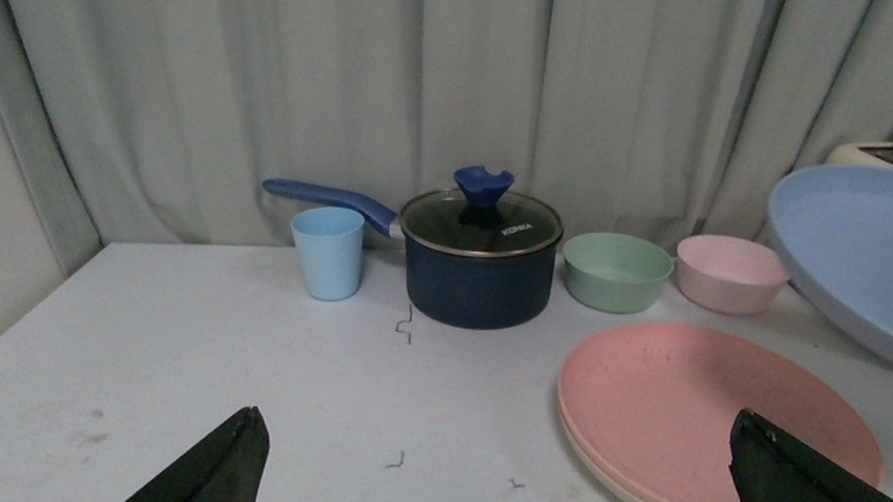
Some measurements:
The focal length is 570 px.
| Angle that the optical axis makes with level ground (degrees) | 27 |
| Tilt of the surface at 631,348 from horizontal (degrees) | 39 |
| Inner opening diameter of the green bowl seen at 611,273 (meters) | 0.11 |
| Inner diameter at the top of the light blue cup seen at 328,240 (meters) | 0.07 |
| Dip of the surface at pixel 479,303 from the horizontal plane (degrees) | 85 |
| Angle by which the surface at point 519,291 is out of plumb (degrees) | 5 |
